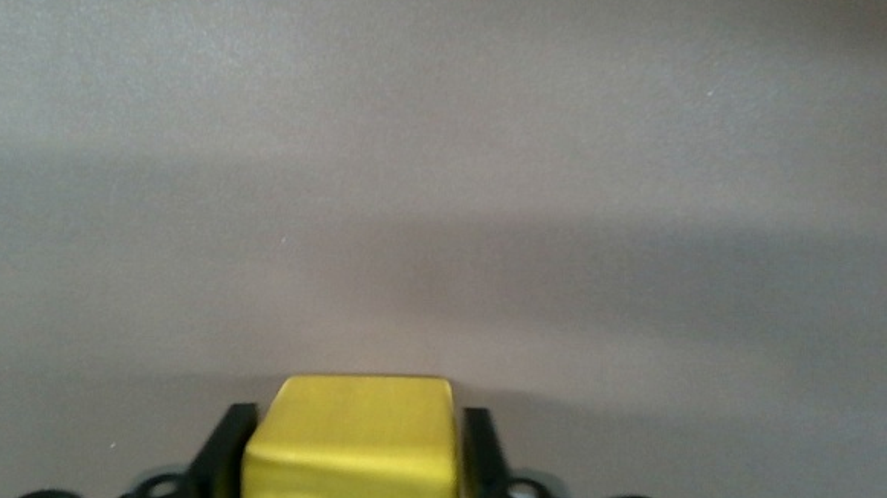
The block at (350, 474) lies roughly 1.2 inches from the fingertips.
